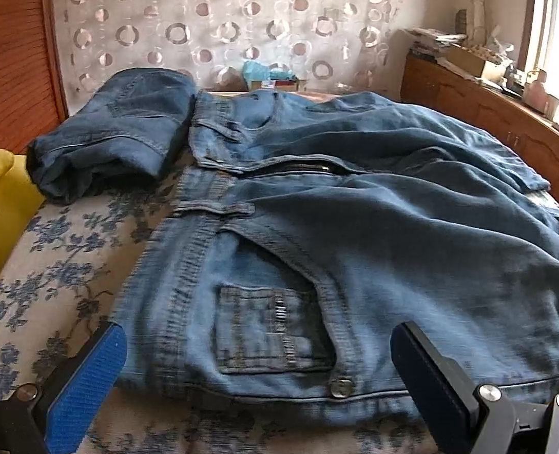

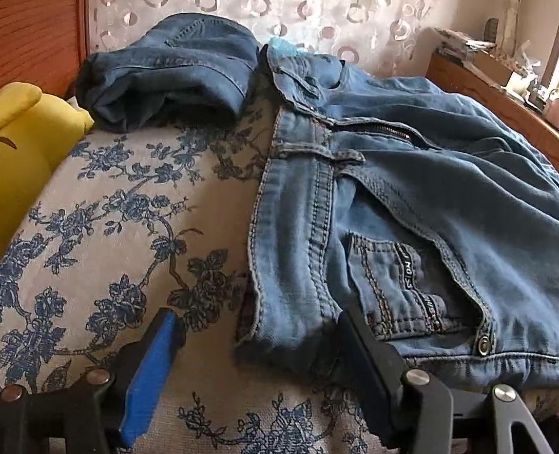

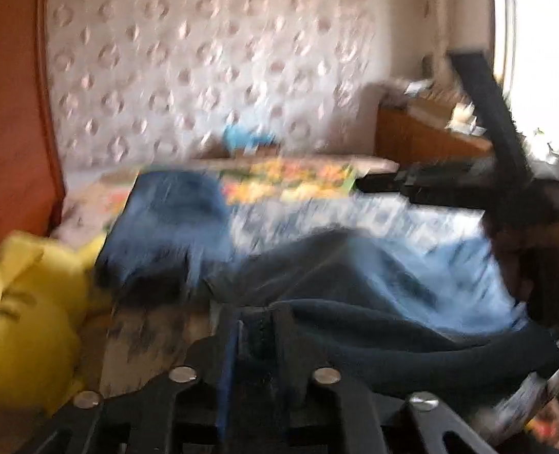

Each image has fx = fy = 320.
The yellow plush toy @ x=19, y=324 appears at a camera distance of 0.328 m.
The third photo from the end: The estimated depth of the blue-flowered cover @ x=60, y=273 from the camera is 0.188 m.
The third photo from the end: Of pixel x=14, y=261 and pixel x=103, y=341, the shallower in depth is pixel x=103, y=341.
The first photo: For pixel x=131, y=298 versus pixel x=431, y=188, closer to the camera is pixel x=131, y=298.
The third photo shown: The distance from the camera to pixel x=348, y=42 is 1.920 m.
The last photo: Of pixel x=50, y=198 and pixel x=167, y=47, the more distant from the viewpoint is pixel x=167, y=47.
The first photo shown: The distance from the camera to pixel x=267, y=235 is 0.203 m.
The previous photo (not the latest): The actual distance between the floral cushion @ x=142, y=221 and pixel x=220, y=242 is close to 0.045 m.
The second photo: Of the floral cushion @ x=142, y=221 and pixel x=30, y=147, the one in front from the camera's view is the floral cushion @ x=142, y=221.
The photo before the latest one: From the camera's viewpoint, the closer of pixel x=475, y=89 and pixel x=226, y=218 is pixel x=226, y=218.
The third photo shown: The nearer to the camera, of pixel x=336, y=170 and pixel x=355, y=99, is pixel x=336, y=170.
